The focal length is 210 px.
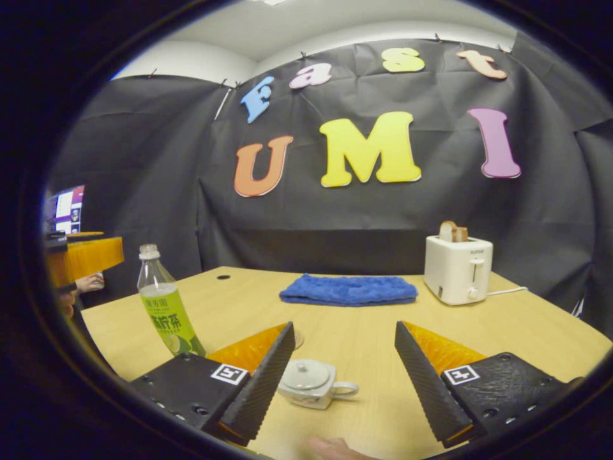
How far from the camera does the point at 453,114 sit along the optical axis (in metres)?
0.471

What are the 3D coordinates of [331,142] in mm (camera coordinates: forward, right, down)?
(692, 77, -363)

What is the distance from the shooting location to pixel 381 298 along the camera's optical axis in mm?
417

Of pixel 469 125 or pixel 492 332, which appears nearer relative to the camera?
pixel 492 332

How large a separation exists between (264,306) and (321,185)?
18.52 inches

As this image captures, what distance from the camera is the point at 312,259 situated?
0.705 metres

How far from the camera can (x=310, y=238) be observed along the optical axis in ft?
2.276

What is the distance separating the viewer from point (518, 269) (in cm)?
37.2

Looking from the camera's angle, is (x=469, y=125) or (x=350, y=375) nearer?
(x=350, y=375)

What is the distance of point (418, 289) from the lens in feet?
1.522

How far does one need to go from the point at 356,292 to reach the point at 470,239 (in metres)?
0.320

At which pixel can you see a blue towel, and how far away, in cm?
[348, 289], 49.2 cm

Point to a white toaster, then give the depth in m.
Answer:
[457, 268], 0.321 m

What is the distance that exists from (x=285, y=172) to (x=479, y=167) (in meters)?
0.679

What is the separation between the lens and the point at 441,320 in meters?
0.291

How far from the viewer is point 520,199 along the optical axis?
0.359 metres

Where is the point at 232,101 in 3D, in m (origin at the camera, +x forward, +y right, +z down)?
(1.075, -0.560, -0.971)

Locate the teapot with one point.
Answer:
[313, 383]

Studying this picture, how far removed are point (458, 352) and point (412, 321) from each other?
0.302m
